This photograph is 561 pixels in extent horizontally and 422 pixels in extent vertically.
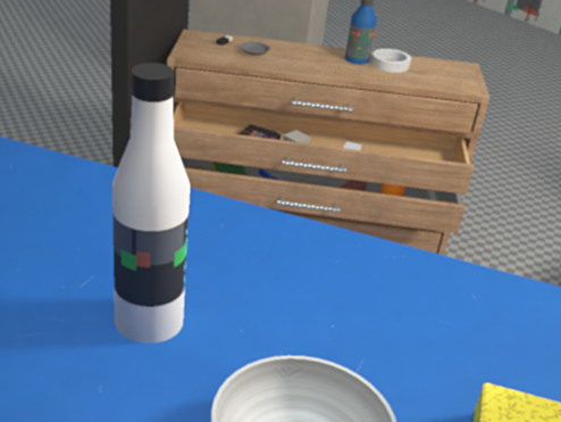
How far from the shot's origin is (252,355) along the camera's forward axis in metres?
0.65

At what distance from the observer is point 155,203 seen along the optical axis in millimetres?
576

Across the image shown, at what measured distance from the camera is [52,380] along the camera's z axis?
0.60 metres

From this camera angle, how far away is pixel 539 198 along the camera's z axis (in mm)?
2532

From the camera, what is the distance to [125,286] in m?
0.62

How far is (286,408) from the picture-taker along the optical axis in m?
0.59

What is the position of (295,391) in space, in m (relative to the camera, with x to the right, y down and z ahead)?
(0.012, 0.140, 0.599)

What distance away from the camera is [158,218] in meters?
0.58

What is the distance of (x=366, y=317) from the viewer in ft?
2.33

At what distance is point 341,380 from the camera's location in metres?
0.59
